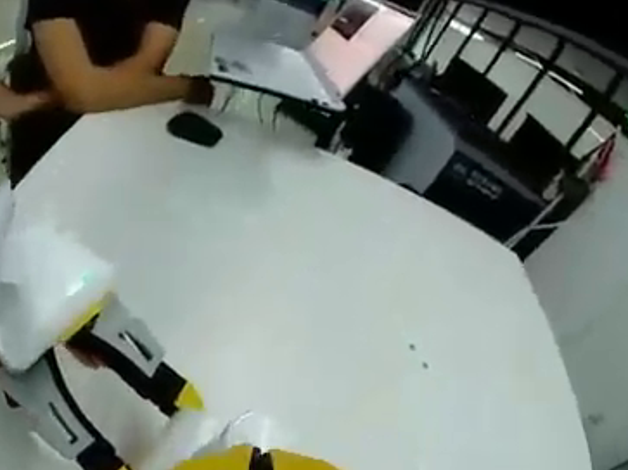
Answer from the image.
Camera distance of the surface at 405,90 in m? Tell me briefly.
It's 2.656 m away.
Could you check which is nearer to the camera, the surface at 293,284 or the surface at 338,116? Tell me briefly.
Looks like the surface at 293,284.
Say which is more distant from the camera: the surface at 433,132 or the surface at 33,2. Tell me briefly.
The surface at 433,132.
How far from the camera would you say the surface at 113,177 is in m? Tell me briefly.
About 0.458 m.
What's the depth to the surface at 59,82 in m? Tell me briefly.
Looks like 0.489 m.
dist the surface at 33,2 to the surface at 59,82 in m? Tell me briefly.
Close to 0.195 m.
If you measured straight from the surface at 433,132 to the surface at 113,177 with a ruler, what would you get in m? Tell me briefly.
Roughly 2.207 m.
